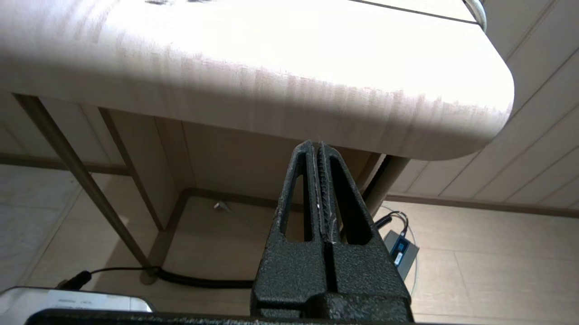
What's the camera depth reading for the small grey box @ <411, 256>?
Its depth is about 38.3 inches.
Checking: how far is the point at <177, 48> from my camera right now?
I'd estimate 8.2 inches.
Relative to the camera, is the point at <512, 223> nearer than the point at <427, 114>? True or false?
false
